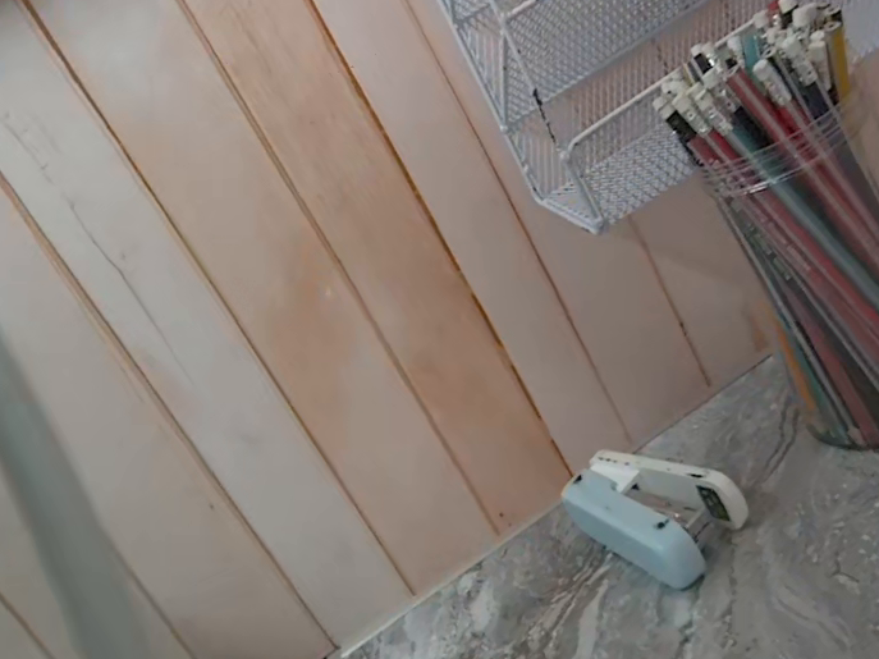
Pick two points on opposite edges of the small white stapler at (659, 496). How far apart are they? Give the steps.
Physical size ≈ 5.3 cm
Edge pixels: (621, 555), (681, 463)
Size in the image = √((681 - 621)² + (555 - 463)²) = 110 px
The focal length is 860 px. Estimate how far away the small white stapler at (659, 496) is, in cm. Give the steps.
Distance from the camera = focal length · physical size / size in the image = 860 · 5.3 / 110 = 41.4 cm
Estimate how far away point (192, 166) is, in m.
0.529
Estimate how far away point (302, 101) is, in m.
0.537
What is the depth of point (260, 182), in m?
0.540
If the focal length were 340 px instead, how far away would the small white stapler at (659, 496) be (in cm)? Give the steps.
Distance from the camera = focal length · physical size / size in the image = 340 · 5.3 / 110 = 16.4 cm
